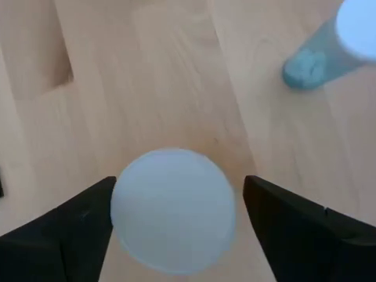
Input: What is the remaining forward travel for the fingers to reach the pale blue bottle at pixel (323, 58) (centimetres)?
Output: 1.4
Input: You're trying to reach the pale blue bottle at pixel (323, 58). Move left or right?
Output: right
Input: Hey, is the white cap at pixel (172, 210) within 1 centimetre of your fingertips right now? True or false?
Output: False.
